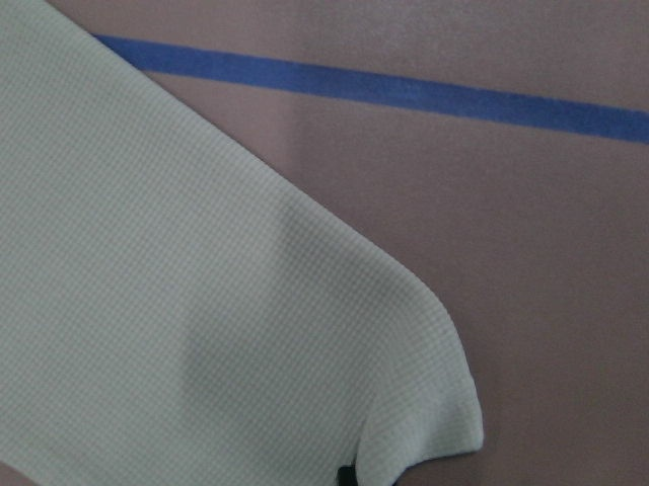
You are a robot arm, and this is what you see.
Looking at this photo, what's the depth of pixel 562,65?
5.9 inches
Find the distance between pixel 299,49 and the camera.
6.1 inches
For this image, determine the depth of pixel 82,265.
6.2 inches
Checking: how far is pixel 319,102 from my camera right now?
6.1 inches
Distance between pixel 319,102 and pixel 82,265 please
3.8 inches
Tell me if pixel 238,124 is nearer to the camera than 3.1 inches. Answer yes or no.
No
Report the depth value at pixel 550,327.
5.8 inches
